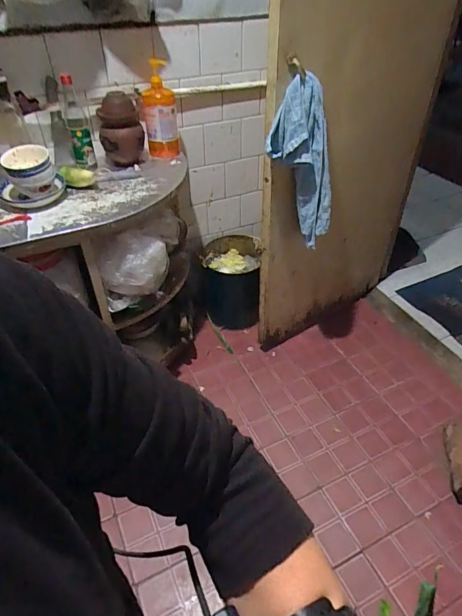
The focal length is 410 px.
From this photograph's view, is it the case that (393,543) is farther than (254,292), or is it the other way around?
(254,292)

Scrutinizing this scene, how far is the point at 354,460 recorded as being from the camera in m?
1.342

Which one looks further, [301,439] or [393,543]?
[301,439]

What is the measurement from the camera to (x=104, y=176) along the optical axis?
1238 mm

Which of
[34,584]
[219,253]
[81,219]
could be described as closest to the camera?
[34,584]

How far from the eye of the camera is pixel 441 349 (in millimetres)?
1673

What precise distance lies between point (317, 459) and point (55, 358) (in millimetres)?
1306

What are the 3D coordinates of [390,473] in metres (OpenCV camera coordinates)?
(0.507, 0.526, 1.307)

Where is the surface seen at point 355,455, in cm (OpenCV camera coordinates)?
(41.1, 48.7, 135.2)

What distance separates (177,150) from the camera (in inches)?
54.70

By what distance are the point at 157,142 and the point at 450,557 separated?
1.501m

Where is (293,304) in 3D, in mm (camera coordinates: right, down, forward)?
(254, -15, 1659)

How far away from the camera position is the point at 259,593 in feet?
0.876

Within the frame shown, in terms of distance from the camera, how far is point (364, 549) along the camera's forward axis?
1.173 m

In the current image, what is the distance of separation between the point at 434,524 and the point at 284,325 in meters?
0.825

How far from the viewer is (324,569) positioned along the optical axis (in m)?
0.273

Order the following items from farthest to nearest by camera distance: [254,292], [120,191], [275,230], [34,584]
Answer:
[254,292] → [275,230] → [120,191] → [34,584]

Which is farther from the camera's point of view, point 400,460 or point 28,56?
point 400,460

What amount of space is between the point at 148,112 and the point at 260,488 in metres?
1.288

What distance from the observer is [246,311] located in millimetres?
1697

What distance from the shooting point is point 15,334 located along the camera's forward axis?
188mm

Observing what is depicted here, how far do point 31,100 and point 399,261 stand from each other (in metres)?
1.658

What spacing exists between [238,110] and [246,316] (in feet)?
2.589
